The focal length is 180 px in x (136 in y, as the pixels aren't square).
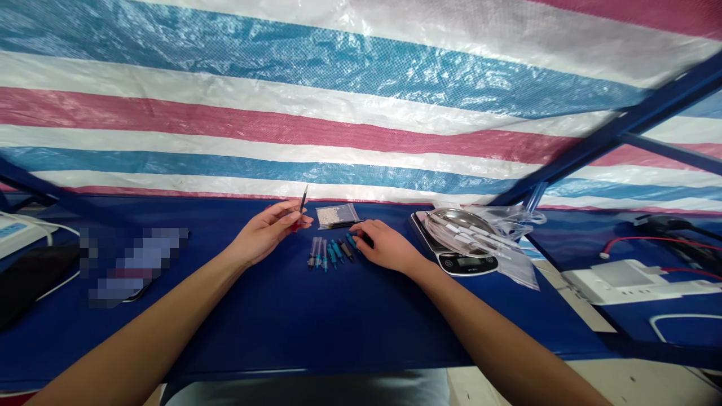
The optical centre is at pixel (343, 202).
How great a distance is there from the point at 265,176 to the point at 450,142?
1.411 ft

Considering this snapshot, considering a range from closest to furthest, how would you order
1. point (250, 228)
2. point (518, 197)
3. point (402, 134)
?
point (250, 228) < point (402, 134) < point (518, 197)

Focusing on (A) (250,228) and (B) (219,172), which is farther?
(B) (219,172)

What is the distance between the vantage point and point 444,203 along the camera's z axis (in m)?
0.502

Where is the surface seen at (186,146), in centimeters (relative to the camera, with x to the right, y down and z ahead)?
(-33.6, -15.9, 37.7)

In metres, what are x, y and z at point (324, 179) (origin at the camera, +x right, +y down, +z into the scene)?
(-0.050, -0.077, 0.448)

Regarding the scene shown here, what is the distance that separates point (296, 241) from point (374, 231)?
16.8 centimetres

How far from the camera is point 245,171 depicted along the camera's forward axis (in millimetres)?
432

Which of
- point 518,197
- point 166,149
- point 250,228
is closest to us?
point 250,228

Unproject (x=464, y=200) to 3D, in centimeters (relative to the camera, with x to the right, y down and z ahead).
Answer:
(34.2, -0.8, 49.9)

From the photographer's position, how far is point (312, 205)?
0.464 m

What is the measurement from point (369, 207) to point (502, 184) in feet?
1.108

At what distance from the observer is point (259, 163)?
0.418m

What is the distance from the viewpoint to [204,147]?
38.1 cm

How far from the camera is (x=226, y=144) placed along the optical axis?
1.218 ft

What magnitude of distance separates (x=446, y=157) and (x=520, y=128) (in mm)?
128

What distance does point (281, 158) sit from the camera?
15.73 inches

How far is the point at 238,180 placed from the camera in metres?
0.454

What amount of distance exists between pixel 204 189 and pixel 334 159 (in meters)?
0.355

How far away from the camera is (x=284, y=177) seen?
1.487ft

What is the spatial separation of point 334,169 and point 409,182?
19.9cm

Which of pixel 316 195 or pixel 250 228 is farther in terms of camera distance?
pixel 316 195

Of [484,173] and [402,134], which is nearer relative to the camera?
[402,134]
